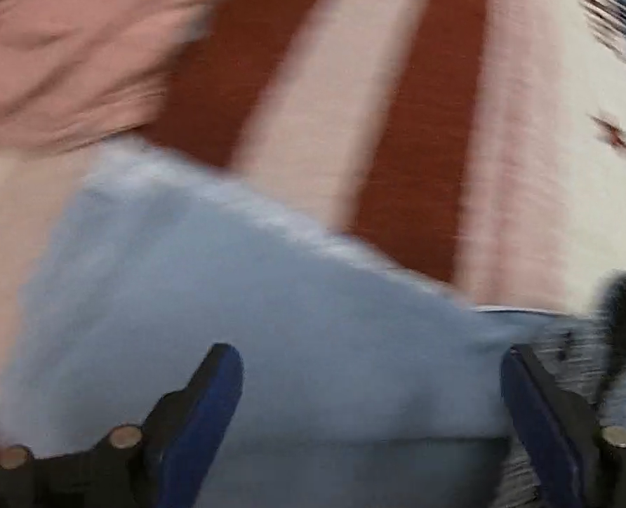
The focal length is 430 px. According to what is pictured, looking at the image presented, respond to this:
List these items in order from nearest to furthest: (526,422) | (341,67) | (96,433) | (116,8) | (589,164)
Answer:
(526,422) < (96,433) < (116,8) < (341,67) < (589,164)

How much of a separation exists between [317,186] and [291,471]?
14.1 centimetres

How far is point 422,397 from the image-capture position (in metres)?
0.17

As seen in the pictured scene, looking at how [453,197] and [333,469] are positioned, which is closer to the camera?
[333,469]

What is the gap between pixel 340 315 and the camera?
7.14 inches

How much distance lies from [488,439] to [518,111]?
0.759 ft

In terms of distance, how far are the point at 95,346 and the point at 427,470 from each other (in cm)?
15.3

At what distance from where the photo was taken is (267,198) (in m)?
0.22

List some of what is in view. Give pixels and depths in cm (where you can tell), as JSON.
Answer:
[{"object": "pants", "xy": [250, 324], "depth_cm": 18.0}, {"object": "rumpled pink quilt", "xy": [24, 1]}]

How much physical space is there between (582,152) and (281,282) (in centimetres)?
26.2

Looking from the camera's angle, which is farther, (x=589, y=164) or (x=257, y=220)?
(x=589, y=164)

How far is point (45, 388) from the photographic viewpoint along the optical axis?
0.15m

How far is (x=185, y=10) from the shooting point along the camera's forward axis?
217 mm

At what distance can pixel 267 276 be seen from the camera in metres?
0.19

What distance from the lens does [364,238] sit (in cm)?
22.2

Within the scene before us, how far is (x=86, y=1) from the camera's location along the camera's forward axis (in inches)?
7.34

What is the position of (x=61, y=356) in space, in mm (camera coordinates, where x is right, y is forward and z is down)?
(-111, 162, 45)

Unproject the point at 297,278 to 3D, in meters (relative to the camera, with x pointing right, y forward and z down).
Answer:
(-0.007, 0.189, 0.011)
